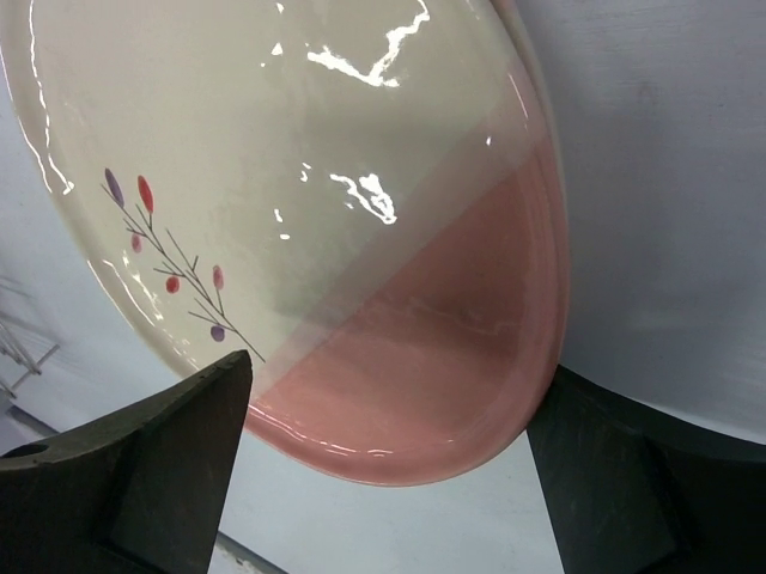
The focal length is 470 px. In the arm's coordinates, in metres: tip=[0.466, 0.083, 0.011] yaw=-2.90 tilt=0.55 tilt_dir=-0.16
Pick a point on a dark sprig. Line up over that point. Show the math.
Dark sprig: pixel (176, 270)
Going straight down, the gripper lands at: (388, 356)
Gap right in the picture: about -0.101 m
Gap up in the picture: about 0.000 m
Picture right, in the arm's axes = (cos(yaw), sin(yaw)) = (cos(-2.90), sin(-2.90)) = (-0.971, -0.239)
Picture up, in the arm's axes = (-sin(yaw), cos(yaw)) = (0.239, -0.971)
Move = gap right * picture right + gap up * picture up = -0.101 * (-0.971, -0.239) + 0.000 * (0.239, -0.971) = (0.098, 0.024) m
Goal = tip + move = (0.466, 0.083) + (0.098, 0.024) = (0.564, 0.107) m
Length of the move = sqrt(0.098^2 + 0.024^2) = 0.101 m
Lined up before moving (within 0.02 m)? 0.101 >= 0.02, so no
